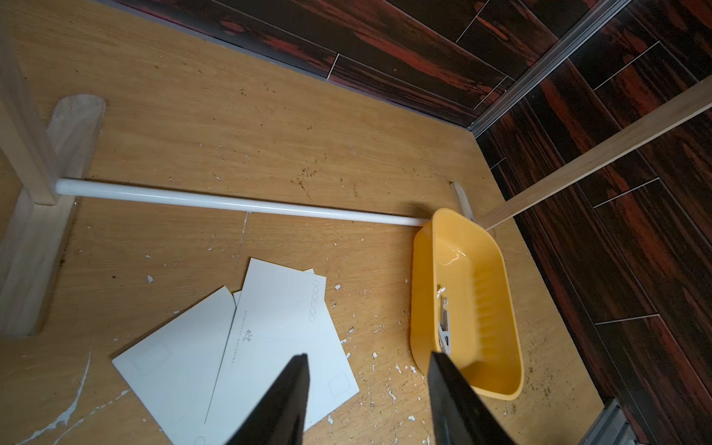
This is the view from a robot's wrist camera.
<question>How far to the side of the end effector does the yellow tray @ column 458, row 261 lie?
1) 173 millimetres to the left
2) 173 millimetres to the right</question>
<answer>2) 173 millimetres to the right</answer>
<question>how far in front of the tool tip is the yellow tray @ column 458, row 261, along the approach
1) 547 millimetres
2) 321 millimetres</question>
<answer>2) 321 millimetres</answer>
